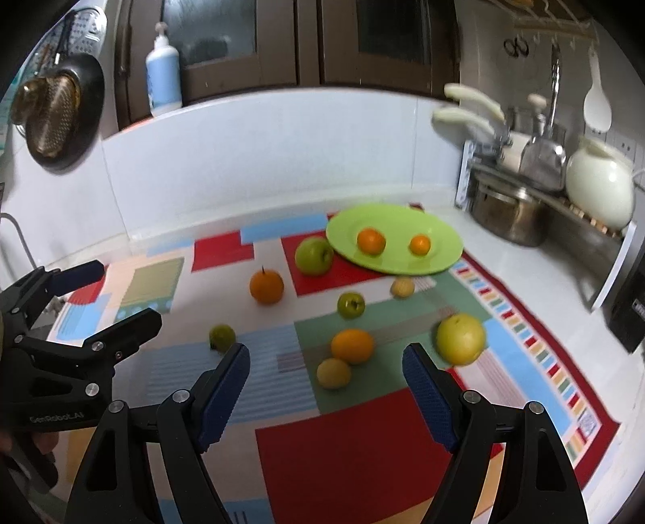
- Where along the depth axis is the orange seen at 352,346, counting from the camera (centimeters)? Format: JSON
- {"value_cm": 20.6}
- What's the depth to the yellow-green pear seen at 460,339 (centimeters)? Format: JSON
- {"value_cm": 18.6}
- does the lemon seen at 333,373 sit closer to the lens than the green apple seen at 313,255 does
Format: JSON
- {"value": true}
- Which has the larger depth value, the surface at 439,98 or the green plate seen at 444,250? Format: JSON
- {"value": "surface at 439,98"}
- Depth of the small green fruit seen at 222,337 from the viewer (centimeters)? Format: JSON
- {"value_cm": 22.0}
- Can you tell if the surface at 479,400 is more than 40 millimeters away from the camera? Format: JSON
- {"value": true}
